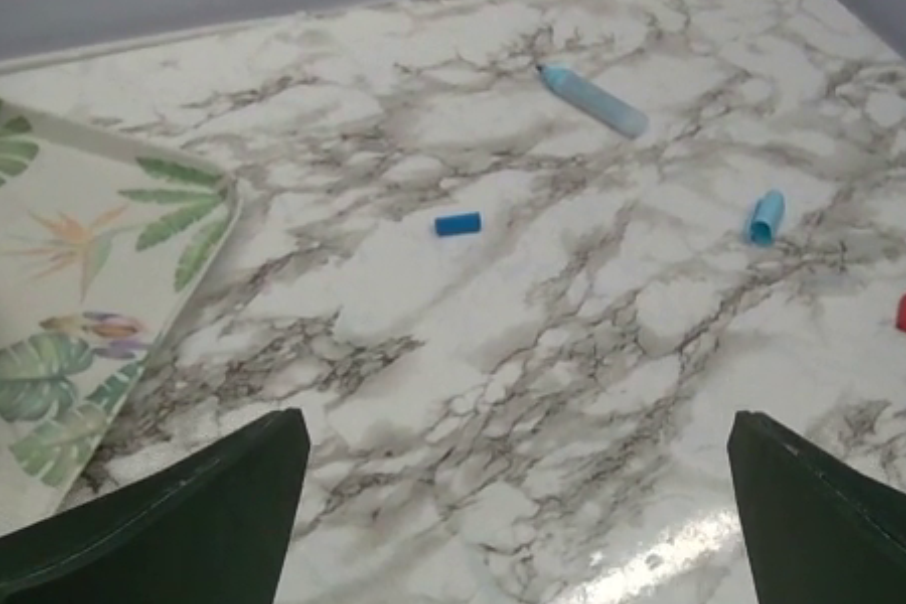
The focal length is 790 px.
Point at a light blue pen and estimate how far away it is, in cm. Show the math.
Location: (560, 81)
Edge pixels: (536, 67), (644, 130)
Apparent size = √((644 - 536)² + (130 - 67)²) = 125 px
Real size ≈ 10.4 cm
Depth = focal length × real size / apparent size = 790 × 10.4 / 125 = 65.7 cm
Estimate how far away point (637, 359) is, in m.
0.509
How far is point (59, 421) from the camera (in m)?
0.418
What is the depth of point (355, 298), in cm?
49.9
